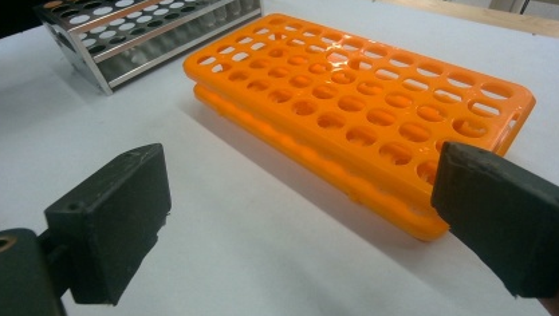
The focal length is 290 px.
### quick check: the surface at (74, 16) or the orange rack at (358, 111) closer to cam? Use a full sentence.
Checking the surface at (74, 16) against the orange rack at (358, 111), the one with less depth is the orange rack at (358, 111).

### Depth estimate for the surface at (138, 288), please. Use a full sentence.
Measured from the camera, the surface at (138, 288) is 0.173m away.

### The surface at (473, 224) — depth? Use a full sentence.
The range from the camera to the surface at (473, 224) is 0.077m.

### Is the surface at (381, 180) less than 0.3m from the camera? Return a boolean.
True

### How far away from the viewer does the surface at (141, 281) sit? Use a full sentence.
The z-distance from the camera to the surface at (141, 281) is 0.176m.

